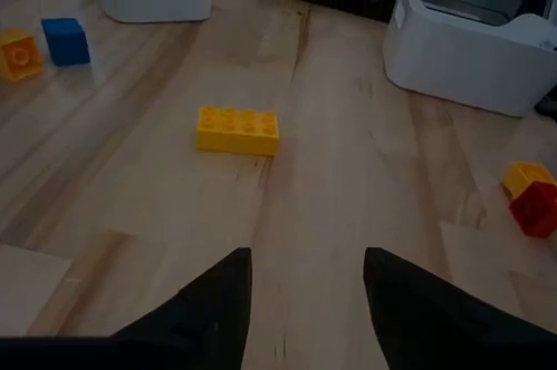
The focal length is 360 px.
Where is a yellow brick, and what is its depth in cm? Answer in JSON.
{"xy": [239, 129], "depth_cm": 28.0}
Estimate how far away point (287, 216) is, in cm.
25.4
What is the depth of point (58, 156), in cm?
25.1
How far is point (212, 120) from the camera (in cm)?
27.8
